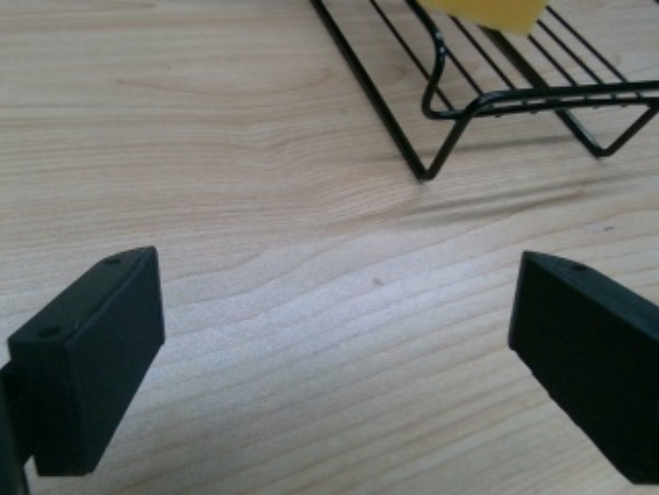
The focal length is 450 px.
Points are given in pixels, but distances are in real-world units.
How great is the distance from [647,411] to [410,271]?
0.326 feet

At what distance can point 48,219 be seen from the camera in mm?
139

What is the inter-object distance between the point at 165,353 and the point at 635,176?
0.774ft

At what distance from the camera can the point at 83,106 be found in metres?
0.168

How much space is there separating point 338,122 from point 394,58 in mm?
68

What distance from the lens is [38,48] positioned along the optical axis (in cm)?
18.0

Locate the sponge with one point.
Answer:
(484, 11)

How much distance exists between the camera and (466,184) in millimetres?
199

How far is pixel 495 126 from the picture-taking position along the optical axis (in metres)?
0.228

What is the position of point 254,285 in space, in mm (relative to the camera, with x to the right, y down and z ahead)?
(-25, 12, 145)

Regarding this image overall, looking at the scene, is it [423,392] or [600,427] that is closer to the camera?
[600,427]

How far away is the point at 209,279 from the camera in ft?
0.466

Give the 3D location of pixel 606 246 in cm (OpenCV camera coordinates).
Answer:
(11.7, 0.0, 19.9)

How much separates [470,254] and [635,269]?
0.248 ft

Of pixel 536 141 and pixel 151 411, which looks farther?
pixel 536 141

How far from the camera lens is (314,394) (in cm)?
13.1

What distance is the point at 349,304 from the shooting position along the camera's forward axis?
5.94 inches
